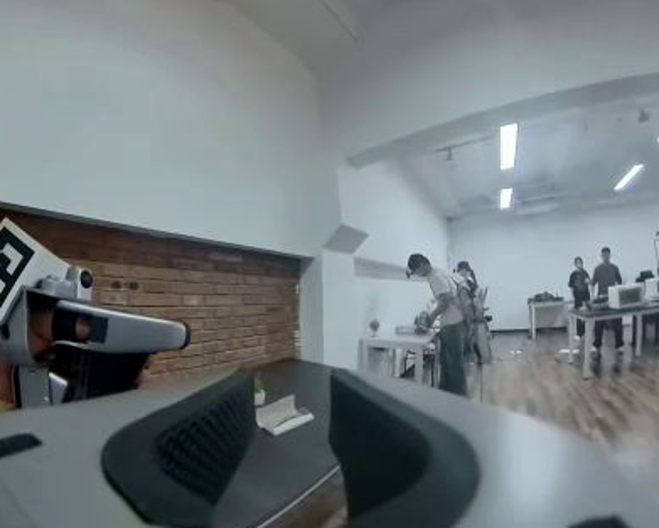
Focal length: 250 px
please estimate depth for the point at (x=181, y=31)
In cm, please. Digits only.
86.9
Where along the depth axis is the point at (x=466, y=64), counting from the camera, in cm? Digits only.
121.3
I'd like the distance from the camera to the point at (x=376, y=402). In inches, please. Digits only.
3.0
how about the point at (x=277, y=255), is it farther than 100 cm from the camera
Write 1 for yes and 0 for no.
1
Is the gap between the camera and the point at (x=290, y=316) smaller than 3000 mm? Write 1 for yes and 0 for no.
1
